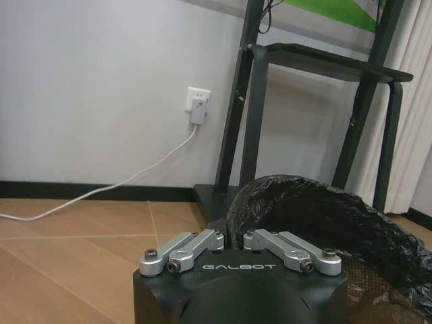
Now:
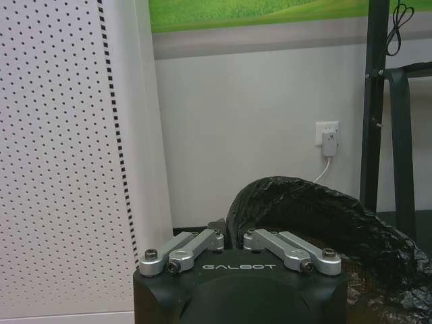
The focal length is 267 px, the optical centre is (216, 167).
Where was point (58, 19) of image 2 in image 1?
out of view
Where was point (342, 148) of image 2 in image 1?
[210, 118]
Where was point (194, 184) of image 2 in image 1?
[35, 130]
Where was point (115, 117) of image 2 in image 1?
out of view
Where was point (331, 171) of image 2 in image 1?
[196, 140]
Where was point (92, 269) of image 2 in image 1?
out of view
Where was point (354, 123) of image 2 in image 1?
[224, 96]
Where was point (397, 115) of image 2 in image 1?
[255, 89]
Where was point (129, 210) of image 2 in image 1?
out of view
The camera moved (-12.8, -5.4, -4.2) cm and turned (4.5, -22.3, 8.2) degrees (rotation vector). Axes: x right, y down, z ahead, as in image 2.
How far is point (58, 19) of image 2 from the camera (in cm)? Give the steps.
Same point in image 1: out of view, so can't triangulate
Depth ≈ 44.7 cm
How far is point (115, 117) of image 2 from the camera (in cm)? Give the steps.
Same point in image 1: out of view, so can't triangulate
Depth ≈ 49.1 cm
